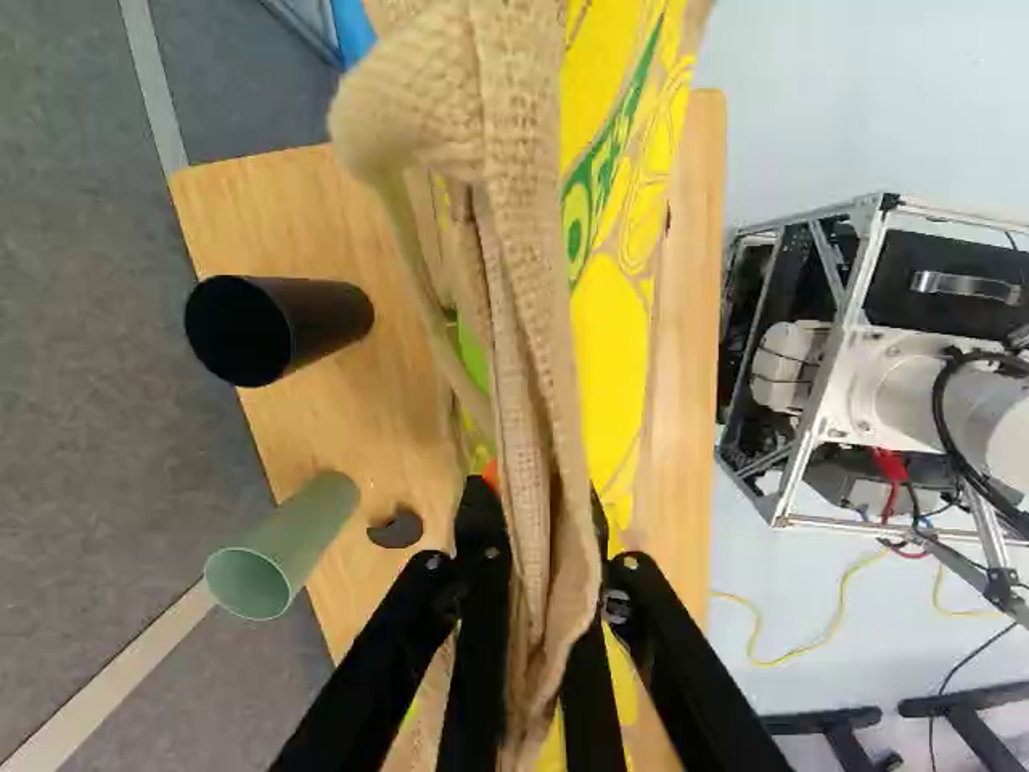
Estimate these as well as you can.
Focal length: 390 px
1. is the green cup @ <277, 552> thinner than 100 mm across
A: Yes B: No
A: Yes
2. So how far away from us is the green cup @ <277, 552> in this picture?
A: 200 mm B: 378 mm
B: 378 mm
